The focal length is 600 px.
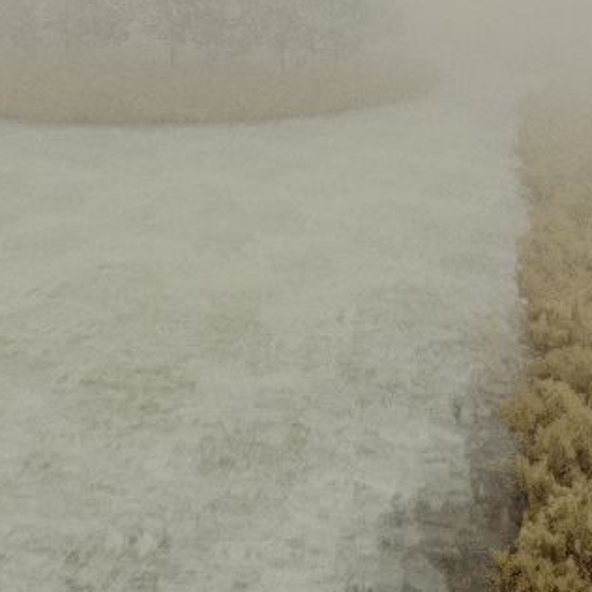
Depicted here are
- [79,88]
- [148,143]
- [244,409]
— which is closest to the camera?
[244,409]

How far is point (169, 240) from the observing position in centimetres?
1322

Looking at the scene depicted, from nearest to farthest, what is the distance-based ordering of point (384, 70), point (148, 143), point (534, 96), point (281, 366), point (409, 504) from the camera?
point (409, 504), point (281, 366), point (148, 143), point (534, 96), point (384, 70)

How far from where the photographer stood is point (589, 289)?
1042cm

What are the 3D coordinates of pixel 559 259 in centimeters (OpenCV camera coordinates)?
(524, -76, 1158)

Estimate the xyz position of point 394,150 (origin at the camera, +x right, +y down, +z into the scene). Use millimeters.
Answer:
(3702, -5506, 21696)

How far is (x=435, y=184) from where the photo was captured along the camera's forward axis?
1782 centimetres

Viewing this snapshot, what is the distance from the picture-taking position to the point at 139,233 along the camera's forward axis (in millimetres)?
13481

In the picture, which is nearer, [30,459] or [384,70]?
[30,459]

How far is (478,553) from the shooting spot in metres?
6.08

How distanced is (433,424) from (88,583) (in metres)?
4.05

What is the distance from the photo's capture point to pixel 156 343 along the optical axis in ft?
31.8

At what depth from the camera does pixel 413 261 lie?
41.2 feet

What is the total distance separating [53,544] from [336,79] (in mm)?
33036

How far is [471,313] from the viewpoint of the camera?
10.4m

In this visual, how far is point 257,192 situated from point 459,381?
9412 mm

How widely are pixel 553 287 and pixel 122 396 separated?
7.03 metres

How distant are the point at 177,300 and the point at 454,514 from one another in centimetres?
613

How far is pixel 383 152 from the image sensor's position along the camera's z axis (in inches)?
839

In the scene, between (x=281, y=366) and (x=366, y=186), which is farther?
(x=366, y=186)

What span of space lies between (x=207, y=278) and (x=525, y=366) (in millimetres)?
5970

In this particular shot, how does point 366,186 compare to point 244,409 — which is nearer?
point 244,409

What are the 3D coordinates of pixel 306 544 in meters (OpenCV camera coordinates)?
(0.14, 2.31, 6.35)
